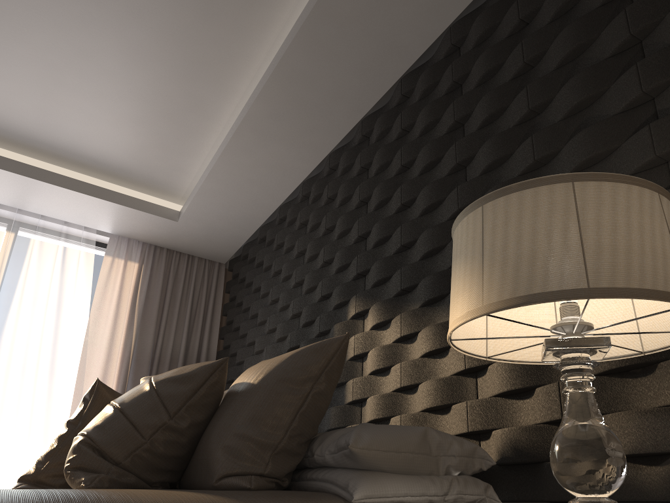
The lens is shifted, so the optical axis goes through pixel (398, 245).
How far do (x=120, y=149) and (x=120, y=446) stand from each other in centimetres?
259

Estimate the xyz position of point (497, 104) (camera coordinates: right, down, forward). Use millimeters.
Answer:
(361, -512, 2088)

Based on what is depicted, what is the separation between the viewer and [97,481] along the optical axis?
5.20 ft

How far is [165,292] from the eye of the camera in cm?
471

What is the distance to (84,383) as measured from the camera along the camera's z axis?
13.4ft

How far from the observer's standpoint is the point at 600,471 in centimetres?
92

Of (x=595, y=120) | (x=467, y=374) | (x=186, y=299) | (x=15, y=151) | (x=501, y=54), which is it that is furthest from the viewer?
(x=186, y=299)

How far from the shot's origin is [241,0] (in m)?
2.63

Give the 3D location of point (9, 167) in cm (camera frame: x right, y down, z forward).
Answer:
(-248, -50, 367)

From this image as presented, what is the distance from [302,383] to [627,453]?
3.07ft

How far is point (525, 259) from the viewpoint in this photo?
928mm

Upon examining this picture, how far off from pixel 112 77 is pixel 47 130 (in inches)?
31.1

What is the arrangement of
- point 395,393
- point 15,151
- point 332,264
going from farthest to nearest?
point 15,151 → point 332,264 → point 395,393

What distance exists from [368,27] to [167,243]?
2.94 metres

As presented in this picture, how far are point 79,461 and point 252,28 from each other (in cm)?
203

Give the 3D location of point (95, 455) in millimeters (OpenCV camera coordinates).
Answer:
(-870, 601, 1650)

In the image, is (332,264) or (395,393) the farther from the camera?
(332,264)

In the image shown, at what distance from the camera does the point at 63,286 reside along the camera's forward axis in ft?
13.8

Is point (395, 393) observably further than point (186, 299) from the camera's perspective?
No

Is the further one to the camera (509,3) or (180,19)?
(180,19)

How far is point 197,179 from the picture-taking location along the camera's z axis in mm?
4096

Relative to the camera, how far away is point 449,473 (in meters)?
1.65

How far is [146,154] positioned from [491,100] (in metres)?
2.63
